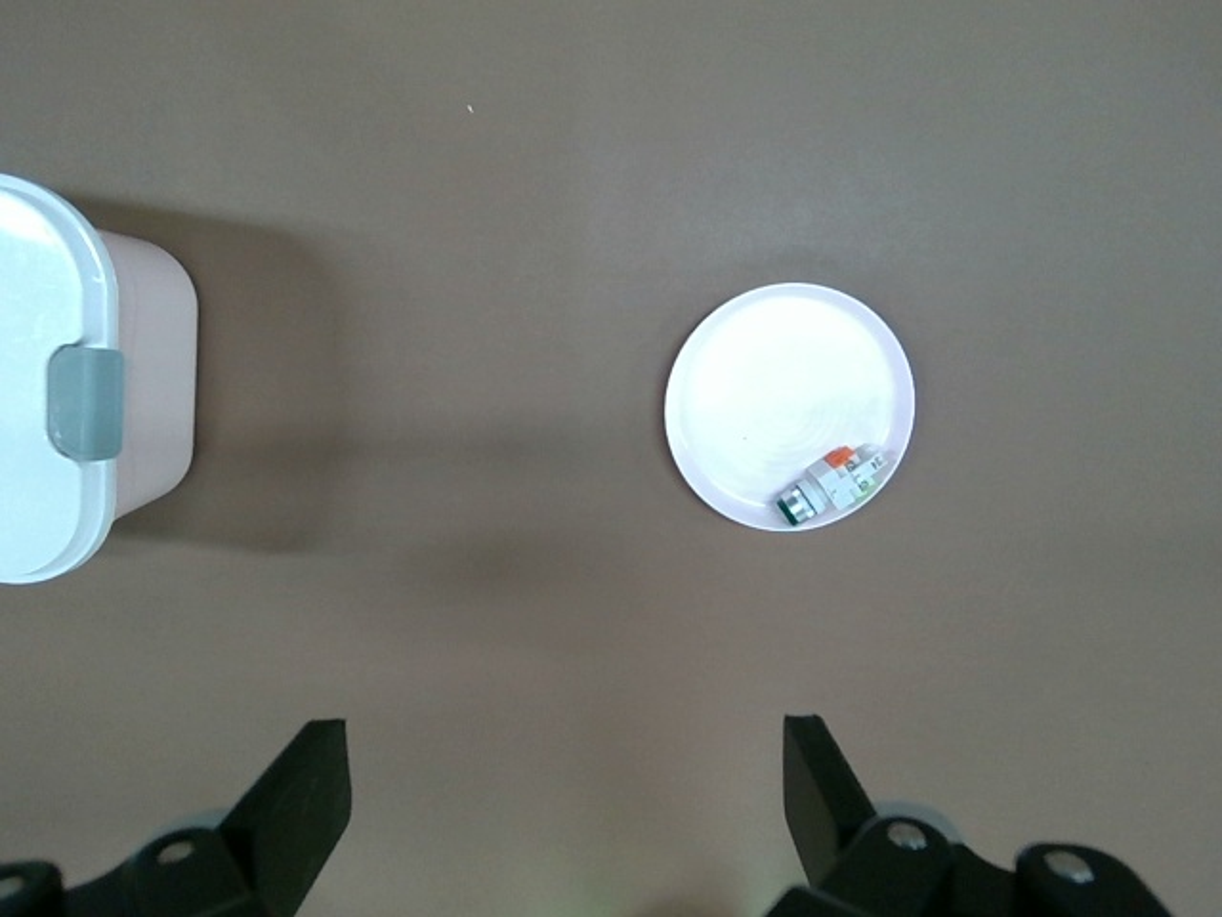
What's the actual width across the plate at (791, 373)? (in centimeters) 18.9 cm
